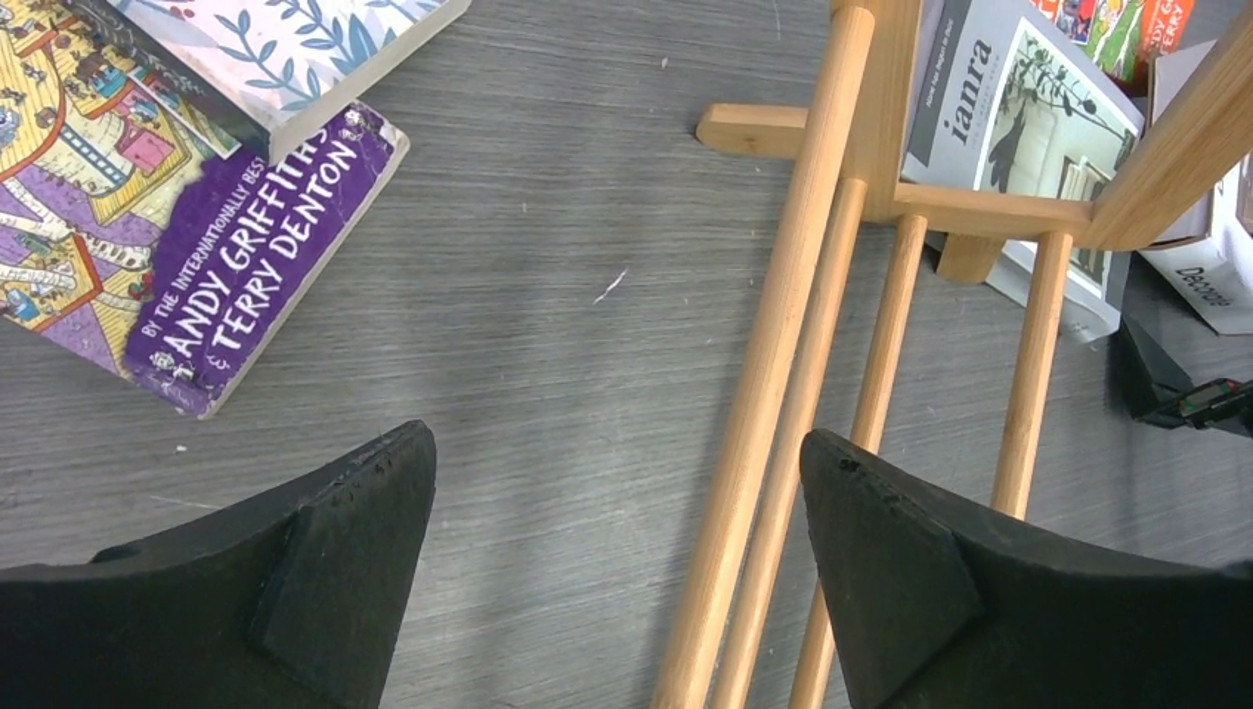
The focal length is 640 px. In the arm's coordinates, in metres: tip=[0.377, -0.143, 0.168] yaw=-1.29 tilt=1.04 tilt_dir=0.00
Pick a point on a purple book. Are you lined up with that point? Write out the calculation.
Purple book: pixel (172, 242)
Going straight down, the gripper lands at: (478, 429)
Gap right in the image ≈ -0.113 m
Gap up in the image ≈ 0.065 m
Image right, in the arm's axes = (cos(yaw), sin(yaw)) = (cos(-1.29), sin(-1.29)) = (0.277, -0.961)
Image up, in the arm's axes = (-sin(yaw), cos(yaw)) = (0.961, 0.277)
Move = gap right × image right + gap up × image up = -0.113 × (0.277, -0.961) + 0.065 × (0.961, 0.277) = (0.031, 0.127) m
Target = tip + move = (0.377, -0.143) + (0.031, 0.127) = (0.408, -0.016) m
Distance to move = √(0.031² + 0.127²) = 0.131 m
Lined up (within 0.02 m)? 0.131 ≥ 0.02, so no
